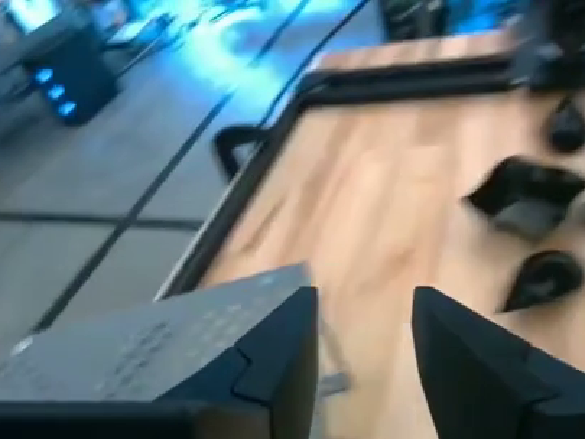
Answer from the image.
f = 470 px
> What's the z-distance of the spot at (256,65) from the camera?
10.9 feet, roughly.
> Determine whether the spot at (525,331) or the spot at (318,176) is closer to the camera.
The spot at (525,331) is in front.
> How far does the camera sit from the spot at (90,286)?
Depth: 6.7 feet.
> the spot at (163,58) or the spot at (80,243) nearer to camera
I'd say the spot at (80,243).
> Looking at this photo, what's the depth of the spot at (457,286)?
I'd estimate 1.3 feet.
